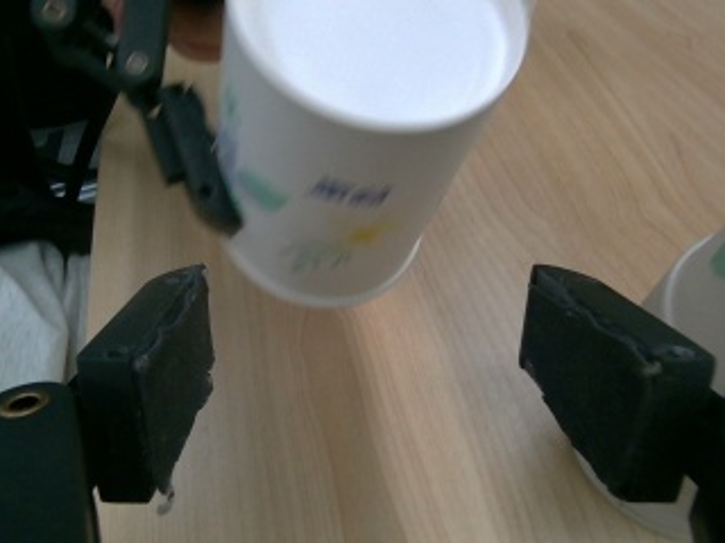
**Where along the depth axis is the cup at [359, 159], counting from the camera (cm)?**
Around 9.9 centimetres.

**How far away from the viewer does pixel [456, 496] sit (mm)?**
It's roughly 200 millimetres from the lens.

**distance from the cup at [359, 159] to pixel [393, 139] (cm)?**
Roughly 0.8 centimetres.

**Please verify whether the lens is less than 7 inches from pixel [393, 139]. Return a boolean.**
true

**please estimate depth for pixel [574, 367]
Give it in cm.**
Close to 8.3 centimetres.

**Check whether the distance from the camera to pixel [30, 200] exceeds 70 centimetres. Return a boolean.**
false

